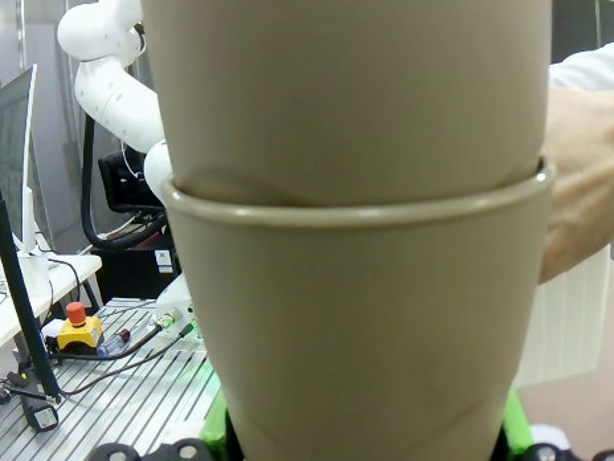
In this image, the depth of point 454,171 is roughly 59 millimetres.
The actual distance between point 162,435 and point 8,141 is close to 679 millimetres.
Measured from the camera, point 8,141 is 856 millimetres away.
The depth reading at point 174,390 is 757 millimetres.
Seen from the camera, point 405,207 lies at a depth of 60 millimetres.
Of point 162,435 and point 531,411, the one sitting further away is point 162,435.
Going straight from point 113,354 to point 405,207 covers 925 millimetres.
